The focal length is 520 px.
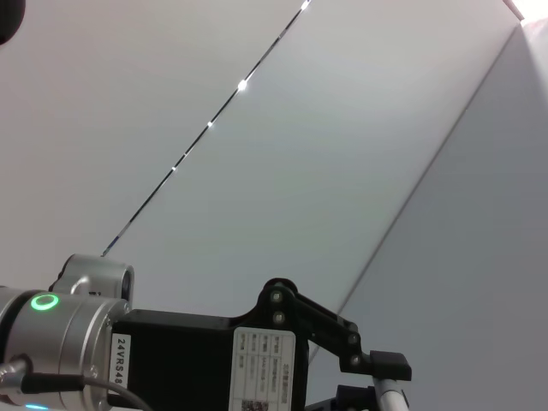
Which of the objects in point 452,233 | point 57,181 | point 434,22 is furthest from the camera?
point 434,22

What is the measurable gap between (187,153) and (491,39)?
664 mm

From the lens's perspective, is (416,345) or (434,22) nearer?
(416,345)

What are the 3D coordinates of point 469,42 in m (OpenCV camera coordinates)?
(0.368, -0.319, 1.014)

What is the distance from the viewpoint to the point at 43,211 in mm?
679

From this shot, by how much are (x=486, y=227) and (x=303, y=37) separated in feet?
1.393

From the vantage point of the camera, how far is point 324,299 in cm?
84.7

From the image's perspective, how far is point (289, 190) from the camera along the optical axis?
0.840 m

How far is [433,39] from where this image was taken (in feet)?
3.215

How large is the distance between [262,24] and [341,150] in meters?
0.242

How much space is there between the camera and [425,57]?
96.9 centimetres

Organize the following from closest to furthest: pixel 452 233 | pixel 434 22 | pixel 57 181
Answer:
1. pixel 57 181
2. pixel 452 233
3. pixel 434 22

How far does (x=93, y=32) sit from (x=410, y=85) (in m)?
0.546

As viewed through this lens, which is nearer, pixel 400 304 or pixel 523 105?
pixel 400 304

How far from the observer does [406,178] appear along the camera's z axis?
3.059 ft

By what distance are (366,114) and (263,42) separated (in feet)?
0.717

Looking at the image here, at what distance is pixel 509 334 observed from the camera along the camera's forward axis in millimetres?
611

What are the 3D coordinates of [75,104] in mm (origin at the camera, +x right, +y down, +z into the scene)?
(-274, -139, 703)

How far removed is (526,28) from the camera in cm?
102.8

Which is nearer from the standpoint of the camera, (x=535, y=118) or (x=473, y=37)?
(x=535, y=118)

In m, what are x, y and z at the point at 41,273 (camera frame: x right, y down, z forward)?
(-0.308, 0.086, 0.677)

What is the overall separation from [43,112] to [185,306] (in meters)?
0.327

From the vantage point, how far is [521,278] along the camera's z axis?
2.135 feet
